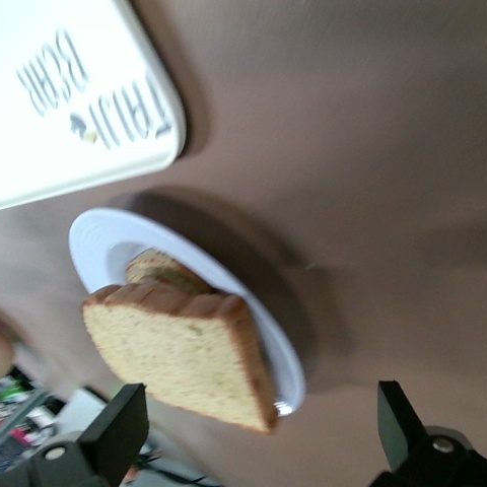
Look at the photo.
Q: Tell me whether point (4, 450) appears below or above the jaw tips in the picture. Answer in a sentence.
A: In the picture, point (4, 450) is below the jaw tips.
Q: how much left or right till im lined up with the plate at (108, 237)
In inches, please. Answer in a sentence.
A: The left/right displacement of the plate at (108, 237) relative to the tool tip is 4.8 inches to the left.
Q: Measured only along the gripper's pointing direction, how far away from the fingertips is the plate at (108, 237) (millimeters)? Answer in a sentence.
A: The forward offset of the plate at (108, 237) from the gripper's fingertips along the gripper's axis is 133 millimeters.
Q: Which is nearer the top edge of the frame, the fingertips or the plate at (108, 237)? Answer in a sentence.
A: The plate at (108, 237) is nearer the top of the frame than the fingertips.
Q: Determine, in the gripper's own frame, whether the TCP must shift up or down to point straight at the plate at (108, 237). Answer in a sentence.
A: For pointing at the plate at (108, 237), the required vertical shift in gripper coordinates is up.
